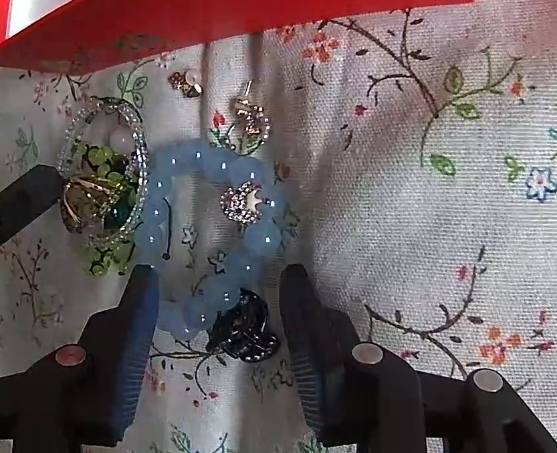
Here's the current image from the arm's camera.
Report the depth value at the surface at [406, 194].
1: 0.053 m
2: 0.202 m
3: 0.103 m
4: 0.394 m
3: 0.103 m
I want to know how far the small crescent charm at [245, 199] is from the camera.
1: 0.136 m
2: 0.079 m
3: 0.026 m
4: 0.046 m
1: 0.136 m
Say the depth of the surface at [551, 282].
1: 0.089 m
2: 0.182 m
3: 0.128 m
1: 0.089 m
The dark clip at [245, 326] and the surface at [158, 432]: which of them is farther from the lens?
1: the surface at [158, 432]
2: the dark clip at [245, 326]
1: the surface at [158, 432]
